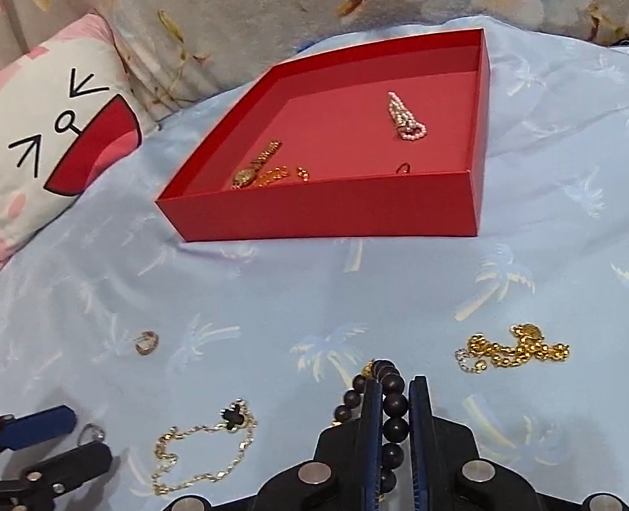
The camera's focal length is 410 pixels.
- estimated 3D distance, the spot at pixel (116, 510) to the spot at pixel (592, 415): 23.5 cm
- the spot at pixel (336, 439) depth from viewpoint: 8.6 cm
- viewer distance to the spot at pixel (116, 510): 16.7 cm
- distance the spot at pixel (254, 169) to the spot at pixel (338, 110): 10.9 cm
